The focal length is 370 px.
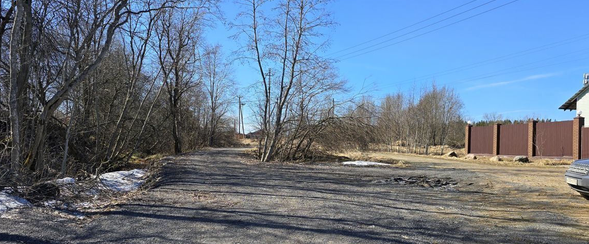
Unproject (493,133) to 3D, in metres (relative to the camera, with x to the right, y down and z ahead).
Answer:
(13.99, 0.82, 26.27)

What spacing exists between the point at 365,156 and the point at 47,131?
15.7m

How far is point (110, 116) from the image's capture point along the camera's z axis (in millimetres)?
14873

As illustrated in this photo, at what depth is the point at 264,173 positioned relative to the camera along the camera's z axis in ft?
42.9

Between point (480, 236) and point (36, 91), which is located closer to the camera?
point (480, 236)

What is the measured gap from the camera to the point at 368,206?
7111 mm

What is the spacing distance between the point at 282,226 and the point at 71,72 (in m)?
6.52

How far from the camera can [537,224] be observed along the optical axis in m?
6.00

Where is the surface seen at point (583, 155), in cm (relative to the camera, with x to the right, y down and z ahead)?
(1533, 180, 1996)

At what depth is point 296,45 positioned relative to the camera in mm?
18629

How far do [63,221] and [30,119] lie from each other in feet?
12.5

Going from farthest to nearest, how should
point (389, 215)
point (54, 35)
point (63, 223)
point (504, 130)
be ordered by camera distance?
point (504, 130)
point (54, 35)
point (389, 215)
point (63, 223)

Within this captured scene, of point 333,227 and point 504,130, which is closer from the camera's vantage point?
point 333,227

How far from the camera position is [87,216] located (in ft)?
17.2

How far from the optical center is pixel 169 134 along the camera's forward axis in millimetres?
26236

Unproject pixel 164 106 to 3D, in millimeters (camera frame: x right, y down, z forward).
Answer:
(-8999, -1080, 24989)

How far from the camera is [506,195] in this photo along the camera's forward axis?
9.15m

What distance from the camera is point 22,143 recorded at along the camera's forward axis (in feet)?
24.5

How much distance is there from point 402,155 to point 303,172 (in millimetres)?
17388

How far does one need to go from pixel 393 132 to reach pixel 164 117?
14.6 meters

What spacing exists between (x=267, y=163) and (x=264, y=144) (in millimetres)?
2413

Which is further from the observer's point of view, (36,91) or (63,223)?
(36,91)

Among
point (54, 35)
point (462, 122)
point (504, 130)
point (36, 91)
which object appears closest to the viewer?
point (36, 91)
